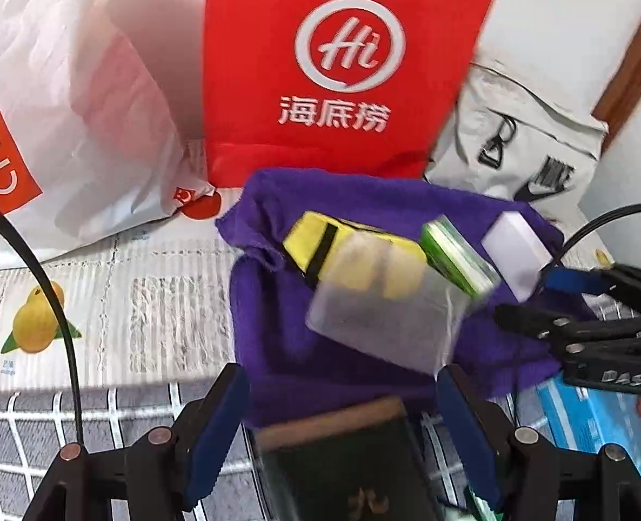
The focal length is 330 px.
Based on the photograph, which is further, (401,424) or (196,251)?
(196,251)

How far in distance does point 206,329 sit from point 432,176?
30.7 centimetres

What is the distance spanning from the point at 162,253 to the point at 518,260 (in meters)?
0.336

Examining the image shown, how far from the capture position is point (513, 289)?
303 mm

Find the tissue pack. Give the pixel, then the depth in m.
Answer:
(456, 254), 0.244 m

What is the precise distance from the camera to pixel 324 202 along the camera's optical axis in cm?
30.5

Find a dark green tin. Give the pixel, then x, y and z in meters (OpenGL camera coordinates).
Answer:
[358,502], at (0.016, -0.110, -0.122)

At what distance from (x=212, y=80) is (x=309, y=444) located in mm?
263

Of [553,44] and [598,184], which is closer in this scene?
[553,44]

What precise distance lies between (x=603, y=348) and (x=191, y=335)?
256mm

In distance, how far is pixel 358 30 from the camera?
0.210 metres

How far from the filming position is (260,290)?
21.5 centimetres

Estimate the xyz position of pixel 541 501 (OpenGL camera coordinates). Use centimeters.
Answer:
(4.5, -4.9, -4.3)

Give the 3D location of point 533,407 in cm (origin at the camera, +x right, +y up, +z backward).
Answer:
(18.8, -12.8, -23.0)

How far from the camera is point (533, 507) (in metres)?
0.043

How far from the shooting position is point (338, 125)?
0.925 ft

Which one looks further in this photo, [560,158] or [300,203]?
[560,158]

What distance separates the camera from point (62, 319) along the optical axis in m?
0.198

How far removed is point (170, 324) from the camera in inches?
8.87

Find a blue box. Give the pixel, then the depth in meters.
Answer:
[596,422], 0.170 meters

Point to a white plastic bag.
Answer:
[39,124]
